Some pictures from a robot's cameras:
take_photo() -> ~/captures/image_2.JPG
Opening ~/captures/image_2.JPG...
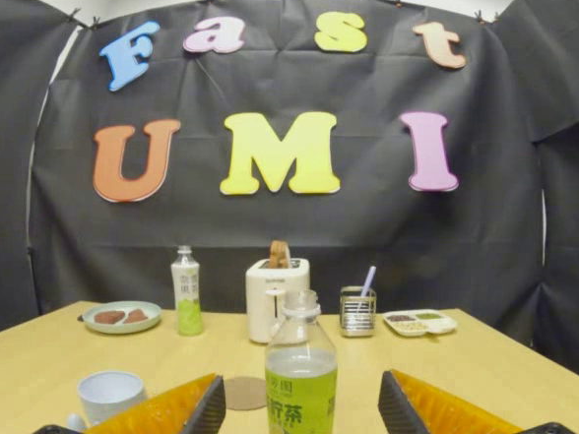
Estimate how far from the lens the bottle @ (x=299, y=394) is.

199 mm

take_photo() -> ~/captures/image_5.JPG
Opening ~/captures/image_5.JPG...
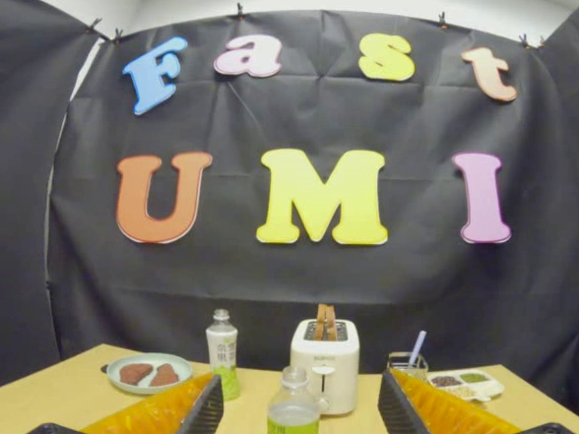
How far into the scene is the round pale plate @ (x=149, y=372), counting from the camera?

594 mm

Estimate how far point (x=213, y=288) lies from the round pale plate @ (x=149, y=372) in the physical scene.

309 mm

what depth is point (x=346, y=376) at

487 mm

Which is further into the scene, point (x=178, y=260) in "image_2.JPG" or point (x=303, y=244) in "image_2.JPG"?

point (x=303, y=244) in "image_2.JPG"

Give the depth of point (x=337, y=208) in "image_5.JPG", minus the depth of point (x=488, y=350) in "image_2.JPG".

379 mm

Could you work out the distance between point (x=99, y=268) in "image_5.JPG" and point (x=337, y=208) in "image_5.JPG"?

739 mm

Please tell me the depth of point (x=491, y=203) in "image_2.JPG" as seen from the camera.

844 mm

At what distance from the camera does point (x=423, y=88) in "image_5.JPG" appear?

885 mm

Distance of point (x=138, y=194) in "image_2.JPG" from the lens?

900 mm

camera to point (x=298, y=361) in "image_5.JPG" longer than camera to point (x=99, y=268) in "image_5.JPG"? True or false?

false

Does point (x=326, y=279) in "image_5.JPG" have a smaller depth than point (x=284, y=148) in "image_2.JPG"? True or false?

true

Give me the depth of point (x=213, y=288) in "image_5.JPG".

808 mm

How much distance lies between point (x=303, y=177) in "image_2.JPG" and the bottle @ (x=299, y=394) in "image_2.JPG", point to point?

756 mm

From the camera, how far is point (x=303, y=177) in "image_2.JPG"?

901 mm

